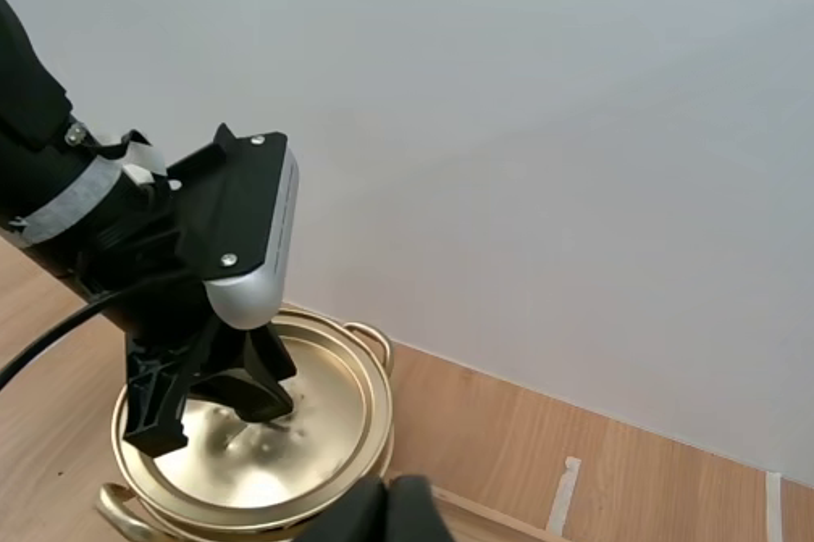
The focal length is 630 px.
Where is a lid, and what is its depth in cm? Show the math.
Pixel: (241, 475)
Edge pixels: (138, 493), (388, 365)
Apparent size = √((388 − 138)² + (493 − 365)²) = 281 px
Physical size ≈ 17.3 cm
Depth = focal length × physical size / apparent size = 630 × 17.3 / 281 = 38.8 cm
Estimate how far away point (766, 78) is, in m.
0.347
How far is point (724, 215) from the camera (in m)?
0.403
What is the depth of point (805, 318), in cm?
42.9
